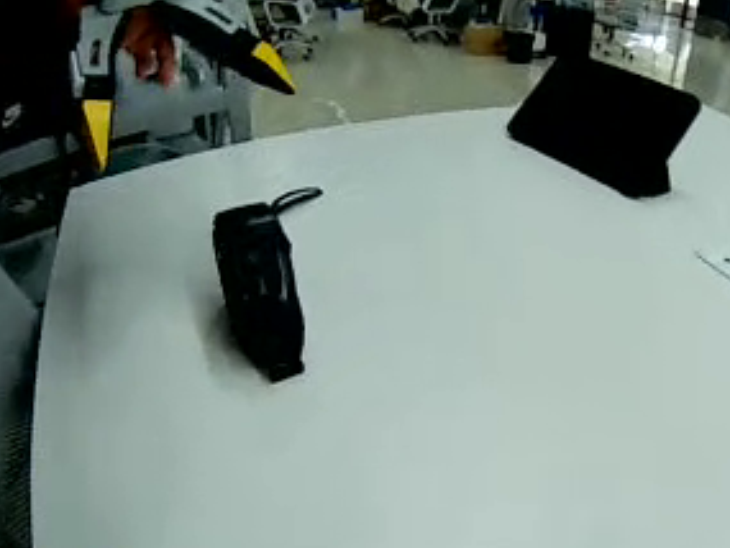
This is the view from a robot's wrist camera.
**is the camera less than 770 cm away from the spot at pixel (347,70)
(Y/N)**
Y.

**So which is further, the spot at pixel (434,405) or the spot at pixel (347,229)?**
The more distant is the spot at pixel (347,229).

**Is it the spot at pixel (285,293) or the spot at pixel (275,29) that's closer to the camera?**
Looks like the spot at pixel (285,293).

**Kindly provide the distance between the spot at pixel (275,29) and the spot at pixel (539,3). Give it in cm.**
It comes to 251.9 cm.

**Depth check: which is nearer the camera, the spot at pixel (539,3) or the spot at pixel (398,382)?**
The spot at pixel (398,382) is nearer the lens.

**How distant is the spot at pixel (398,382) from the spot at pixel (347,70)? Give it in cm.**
Around 427.1 cm, point to point.

